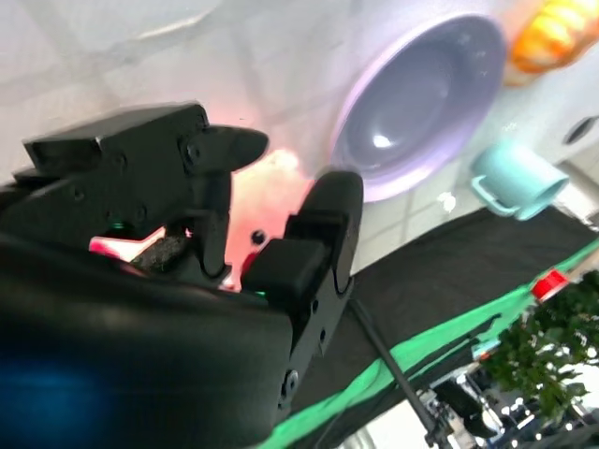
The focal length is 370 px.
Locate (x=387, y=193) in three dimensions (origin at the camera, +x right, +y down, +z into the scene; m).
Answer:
(0.095, -0.038, 0.411)

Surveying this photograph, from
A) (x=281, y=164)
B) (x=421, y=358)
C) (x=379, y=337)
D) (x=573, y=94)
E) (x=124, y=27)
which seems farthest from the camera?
(x=421, y=358)

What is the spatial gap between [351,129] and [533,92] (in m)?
0.30

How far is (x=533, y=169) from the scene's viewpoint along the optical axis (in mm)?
466

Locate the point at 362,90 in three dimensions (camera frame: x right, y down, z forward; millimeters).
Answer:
(49, -110, 297)

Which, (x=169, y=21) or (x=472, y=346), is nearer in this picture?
(x=169, y=21)

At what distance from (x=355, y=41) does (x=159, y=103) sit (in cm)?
15.4

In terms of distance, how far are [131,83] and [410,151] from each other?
0.29 m

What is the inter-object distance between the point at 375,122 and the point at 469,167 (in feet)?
0.82

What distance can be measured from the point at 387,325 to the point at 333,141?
656mm

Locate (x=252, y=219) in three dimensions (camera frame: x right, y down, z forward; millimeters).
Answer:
(-51, -8, 382)

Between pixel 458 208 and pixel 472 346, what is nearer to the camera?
pixel 458 208

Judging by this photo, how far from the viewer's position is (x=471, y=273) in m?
0.92

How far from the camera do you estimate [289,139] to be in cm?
32.6

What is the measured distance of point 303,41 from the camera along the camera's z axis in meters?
0.26

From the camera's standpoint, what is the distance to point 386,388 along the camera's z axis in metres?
1.13

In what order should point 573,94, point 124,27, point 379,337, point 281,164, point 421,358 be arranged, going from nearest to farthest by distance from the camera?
point 124,27 < point 281,164 < point 573,94 < point 379,337 < point 421,358

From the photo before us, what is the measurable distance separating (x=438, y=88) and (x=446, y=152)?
0.260 feet

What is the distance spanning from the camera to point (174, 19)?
20.8 centimetres

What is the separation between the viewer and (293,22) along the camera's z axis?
0.811ft

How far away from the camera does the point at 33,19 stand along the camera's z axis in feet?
0.58

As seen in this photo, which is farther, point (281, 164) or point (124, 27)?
point (281, 164)

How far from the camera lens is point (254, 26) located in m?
0.23
